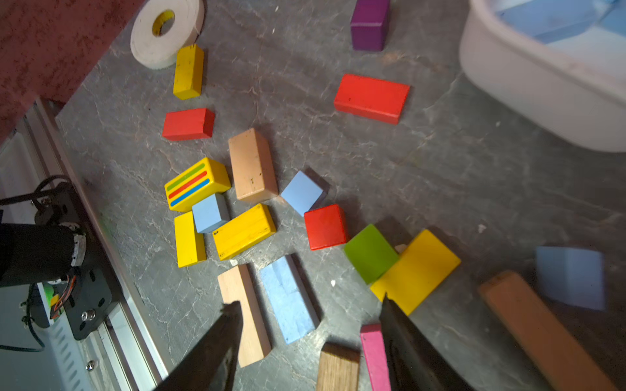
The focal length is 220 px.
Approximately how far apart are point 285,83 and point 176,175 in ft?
0.542

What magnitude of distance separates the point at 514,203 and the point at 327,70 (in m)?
0.197

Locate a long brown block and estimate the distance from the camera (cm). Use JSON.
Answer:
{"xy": [542, 332], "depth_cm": 13.5}

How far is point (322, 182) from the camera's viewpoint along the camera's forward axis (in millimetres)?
210

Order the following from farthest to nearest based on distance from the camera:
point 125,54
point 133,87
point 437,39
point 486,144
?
point 125,54 → point 133,87 → point 437,39 → point 486,144

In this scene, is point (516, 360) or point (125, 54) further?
point (125, 54)

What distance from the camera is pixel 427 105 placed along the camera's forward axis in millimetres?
195

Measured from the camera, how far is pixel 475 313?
158mm

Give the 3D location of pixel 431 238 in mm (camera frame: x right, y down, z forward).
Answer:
(90, 32, 162)

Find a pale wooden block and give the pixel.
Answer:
[247,314]

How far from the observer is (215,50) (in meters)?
0.285

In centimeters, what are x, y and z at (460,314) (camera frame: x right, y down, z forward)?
(11.1, 8.4, 16.0)

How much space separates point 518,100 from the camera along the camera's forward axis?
157mm

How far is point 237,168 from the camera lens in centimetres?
20.6

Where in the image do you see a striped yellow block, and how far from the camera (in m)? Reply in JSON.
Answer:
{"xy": [197, 184], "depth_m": 0.218}

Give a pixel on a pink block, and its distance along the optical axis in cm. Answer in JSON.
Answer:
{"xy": [374, 355], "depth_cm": 15.9}

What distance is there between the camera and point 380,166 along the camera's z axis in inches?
7.77

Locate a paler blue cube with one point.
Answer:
[570,276]

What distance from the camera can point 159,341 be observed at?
23.0 centimetres

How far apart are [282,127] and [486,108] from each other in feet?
0.600

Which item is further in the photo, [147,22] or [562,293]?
[147,22]

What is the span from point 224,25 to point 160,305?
32.7 centimetres
